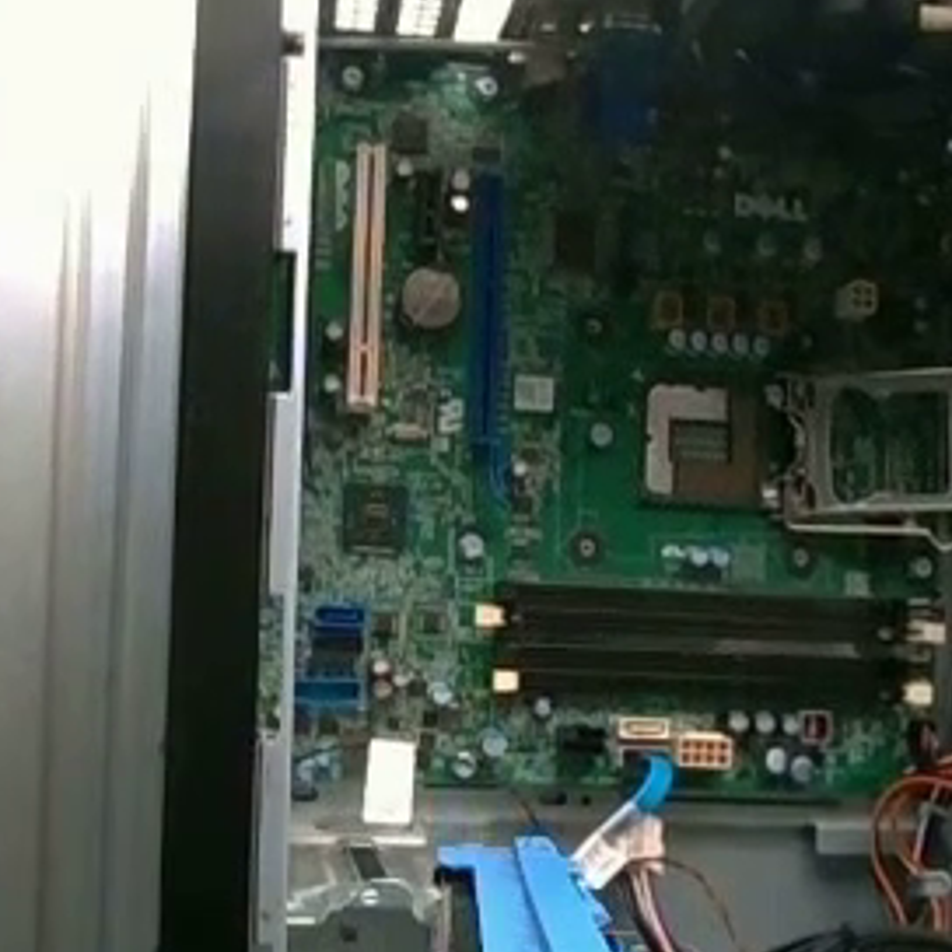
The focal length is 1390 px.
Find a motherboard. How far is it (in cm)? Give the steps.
Location: (652, 432)
Edges: (634, 758), (655, 118)
Apparent size = sqrt((655 - 634)^2 + (758 - 118)^2) = 640 px
Physical size: about 21.7 cm
Depth = focal length * physical size / apparent size = 1390 * 21.7 / 640 = 47.1 cm
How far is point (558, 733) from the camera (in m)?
0.46
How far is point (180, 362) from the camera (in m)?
0.30
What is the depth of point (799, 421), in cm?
47.0
